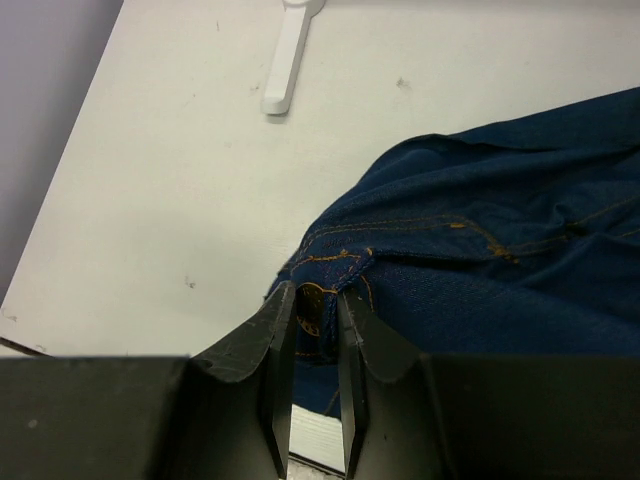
Does the spot at pixel (419, 21) fall at a range of less than 200 mm from the camera? Format: JSON
=> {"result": false}
Tell me: the spot at pixel (518, 137) or the spot at pixel (232, 304), which is nearer the camera? Format: JSON
=> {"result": "spot at pixel (518, 137)"}
Relative to the camera, is the spot at pixel (625, 286) farther off than the spot at pixel (564, 49)? Format: JSON
=> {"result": false}
